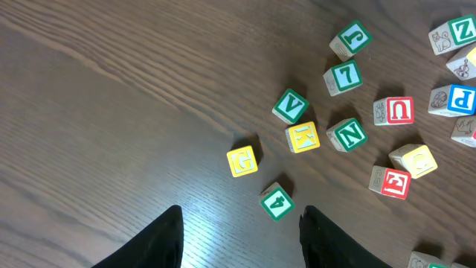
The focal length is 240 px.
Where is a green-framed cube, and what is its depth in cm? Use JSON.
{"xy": [291, 105], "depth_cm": 27.6}
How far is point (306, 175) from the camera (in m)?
0.304
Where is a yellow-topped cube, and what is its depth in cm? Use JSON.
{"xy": [301, 133], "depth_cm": 27.5}
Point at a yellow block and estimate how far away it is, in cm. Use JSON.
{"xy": [242, 160], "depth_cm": 27.8}
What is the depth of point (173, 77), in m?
0.315
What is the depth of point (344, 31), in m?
0.276
